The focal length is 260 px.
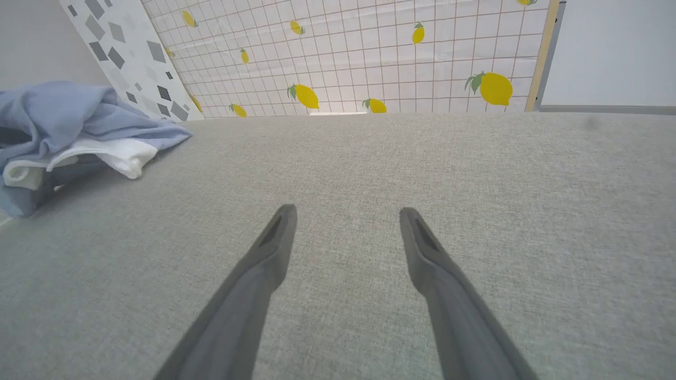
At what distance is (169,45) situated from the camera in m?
0.926

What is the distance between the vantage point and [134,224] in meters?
0.220

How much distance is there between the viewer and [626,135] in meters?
0.200

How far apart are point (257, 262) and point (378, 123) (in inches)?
9.69

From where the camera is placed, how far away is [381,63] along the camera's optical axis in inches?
27.68

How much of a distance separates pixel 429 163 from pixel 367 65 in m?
0.599

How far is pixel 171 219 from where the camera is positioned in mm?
216

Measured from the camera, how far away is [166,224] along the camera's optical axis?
0.211 metres

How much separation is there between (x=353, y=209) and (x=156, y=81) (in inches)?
49.69

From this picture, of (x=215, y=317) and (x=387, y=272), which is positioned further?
(x=387, y=272)

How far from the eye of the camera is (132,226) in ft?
0.717

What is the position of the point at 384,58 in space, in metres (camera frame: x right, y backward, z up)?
(0.122, -0.691, 0.352)

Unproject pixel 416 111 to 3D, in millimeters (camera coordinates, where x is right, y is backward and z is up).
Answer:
(226, -747, 227)

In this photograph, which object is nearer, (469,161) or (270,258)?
(270,258)

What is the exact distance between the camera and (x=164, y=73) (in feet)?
3.337

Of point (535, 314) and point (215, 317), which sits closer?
point (215, 317)

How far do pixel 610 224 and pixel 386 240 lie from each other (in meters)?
0.124
